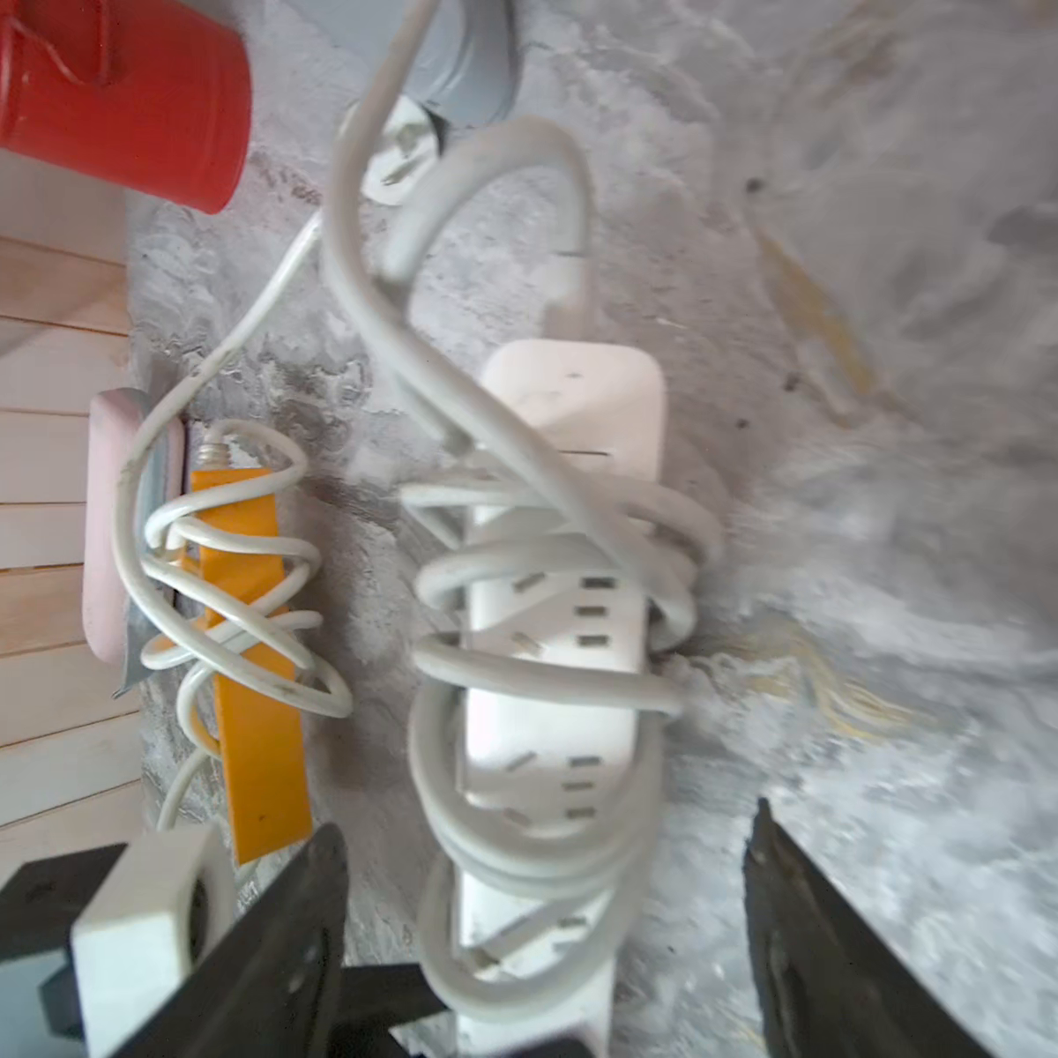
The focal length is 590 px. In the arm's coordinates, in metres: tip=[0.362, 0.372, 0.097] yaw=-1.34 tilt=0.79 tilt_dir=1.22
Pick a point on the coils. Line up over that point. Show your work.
Coils: at (502, 565)
Where the gripper would land: (754, 712)
Gap right in the image ~ -0.027 m
Gap up in the image ~ 0.040 m
Image right, in the arm's axes = (cos(yaw), sin(yaw)) = (cos(-1.34), sin(-1.34)) = (0.229, -0.973)
Image up, in the arm's axes = (-sin(yaw), cos(yaw)) = (0.973, 0.229)
Move = gap right * image right + gap up * image up = -0.027 * (0.229, -0.973) + 0.040 * (0.973, 0.229) = (0.033, 0.035) m
Target = tip + move = (0.362, 0.372) + (0.033, 0.035) = (0.395, 0.407) m
Distance to move = sqrt(0.033**2 + 0.035**2) = 0.048 m
Lined up already (within 0.02 m)? 0.048 >= 0.02, so no
